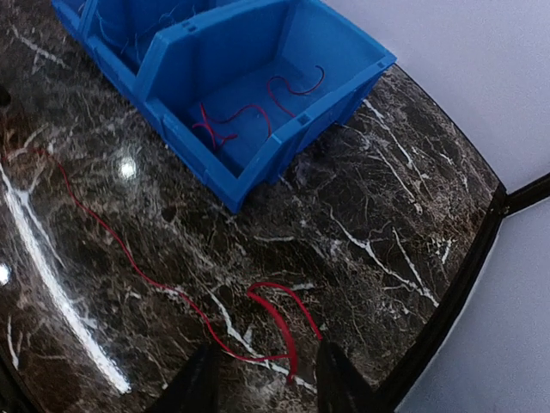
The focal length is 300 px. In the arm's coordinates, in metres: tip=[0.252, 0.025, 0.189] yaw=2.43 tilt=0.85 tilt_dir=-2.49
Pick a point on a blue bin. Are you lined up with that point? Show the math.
Blue bin: pixel (239, 82)
Going straight down, the gripper lands at: (224, 332)
Offset right in the picture ≈ 0.003 m
Offset up in the picture ≈ 0.298 m
Picture right, in the arm's axes = (cos(yaw), sin(yaw)) = (cos(2.43), sin(2.43)) = (-0.757, 0.653)
Picture up, in the arm's axes = (-sin(yaw), cos(yaw)) = (-0.653, -0.757)
Move = offset right * picture right + offset up * picture up = 0.003 * (-0.757, 0.653) + 0.298 * (-0.653, -0.757) = (-0.197, -0.224) m
Goal = tip + move = (0.252, 0.025) + (-0.197, -0.224) = (0.055, -0.199) m
Distance to move = sqrt((-0.197)^2 + (-0.224)^2) = 0.298 m
Lined up (within 0.02 m)? 0.298 >= 0.02, so no
